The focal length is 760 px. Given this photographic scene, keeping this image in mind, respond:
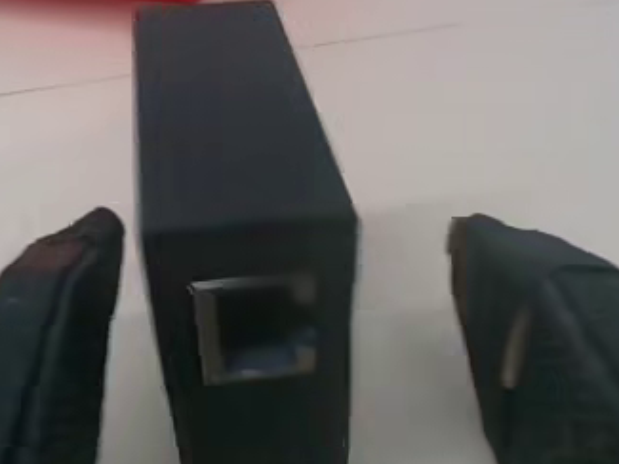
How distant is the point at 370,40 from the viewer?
0.663 ft

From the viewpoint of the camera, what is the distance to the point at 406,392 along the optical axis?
10.5 centimetres

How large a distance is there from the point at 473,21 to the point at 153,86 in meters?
0.137

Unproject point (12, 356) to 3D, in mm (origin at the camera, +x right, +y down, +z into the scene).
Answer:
(-28, 12, 68)

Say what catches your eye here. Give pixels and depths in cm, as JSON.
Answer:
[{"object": "small black box", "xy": [242, 194], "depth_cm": 7.4}]

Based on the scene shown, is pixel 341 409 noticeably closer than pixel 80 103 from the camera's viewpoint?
Yes

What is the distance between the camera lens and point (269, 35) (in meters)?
0.104

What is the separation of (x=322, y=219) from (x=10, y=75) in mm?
157

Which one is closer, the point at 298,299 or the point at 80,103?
the point at 298,299

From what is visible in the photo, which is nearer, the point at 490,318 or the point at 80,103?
the point at 490,318

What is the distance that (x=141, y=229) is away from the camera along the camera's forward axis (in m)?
0.070

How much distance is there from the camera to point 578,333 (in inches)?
2.92

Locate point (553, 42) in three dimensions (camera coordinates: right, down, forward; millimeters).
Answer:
(62, -49, 196)

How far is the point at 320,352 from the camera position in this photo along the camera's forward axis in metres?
0.080

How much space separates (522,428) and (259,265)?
3.8 cm

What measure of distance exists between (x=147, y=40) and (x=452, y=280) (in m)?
0.053

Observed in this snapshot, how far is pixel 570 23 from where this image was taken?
0.662 feet

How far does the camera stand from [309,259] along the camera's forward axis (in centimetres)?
7.5
